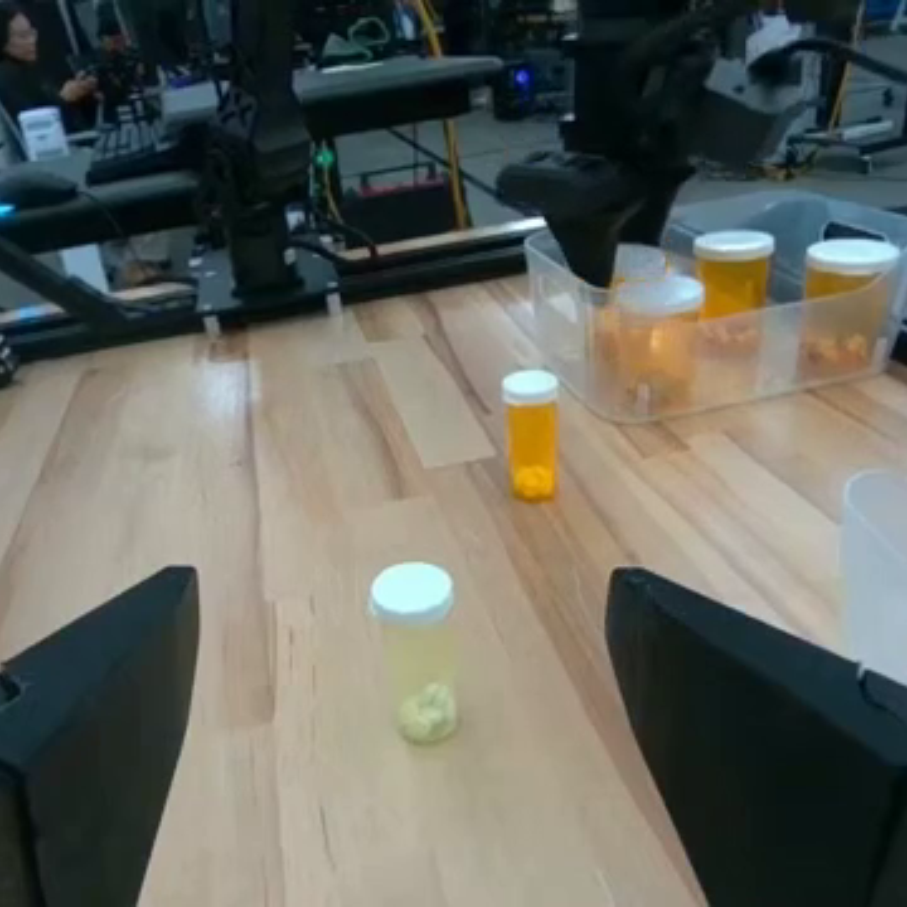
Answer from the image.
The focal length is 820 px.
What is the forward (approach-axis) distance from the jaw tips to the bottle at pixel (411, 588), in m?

Around 0.146m forward.

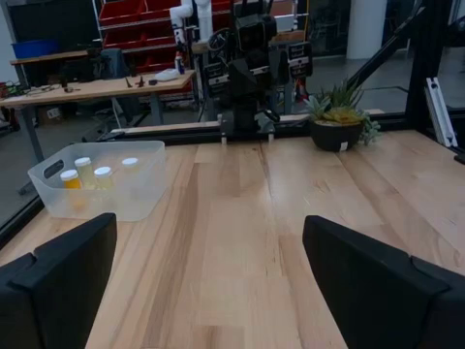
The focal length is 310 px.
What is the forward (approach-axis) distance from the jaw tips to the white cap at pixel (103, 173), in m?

Around 0.359m forward.

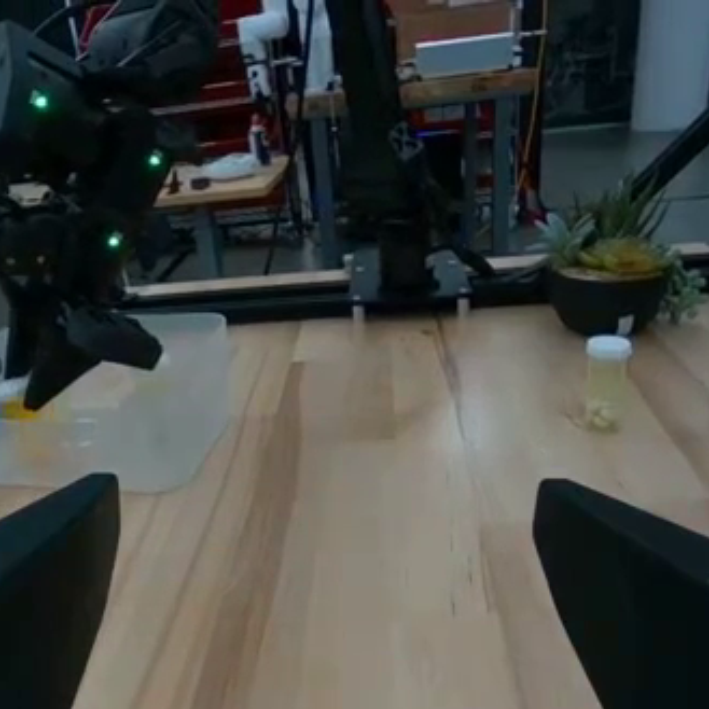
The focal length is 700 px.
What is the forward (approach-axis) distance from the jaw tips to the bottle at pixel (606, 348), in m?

Around 0.344m forward.

